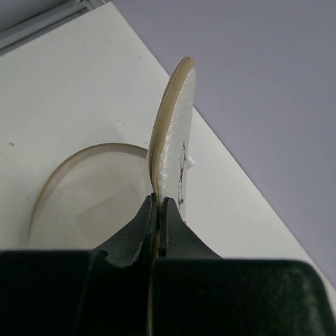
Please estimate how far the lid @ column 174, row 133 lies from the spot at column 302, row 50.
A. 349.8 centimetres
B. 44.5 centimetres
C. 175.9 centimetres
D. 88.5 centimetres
B.
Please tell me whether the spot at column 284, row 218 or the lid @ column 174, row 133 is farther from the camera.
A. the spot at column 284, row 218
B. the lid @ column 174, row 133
A.
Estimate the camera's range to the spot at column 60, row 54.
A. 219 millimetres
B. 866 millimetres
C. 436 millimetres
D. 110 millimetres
C.
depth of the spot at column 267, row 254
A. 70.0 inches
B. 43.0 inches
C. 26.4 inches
C.
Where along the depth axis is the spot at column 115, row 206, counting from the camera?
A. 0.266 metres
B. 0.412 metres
B.
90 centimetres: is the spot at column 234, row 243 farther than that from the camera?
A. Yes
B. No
B.
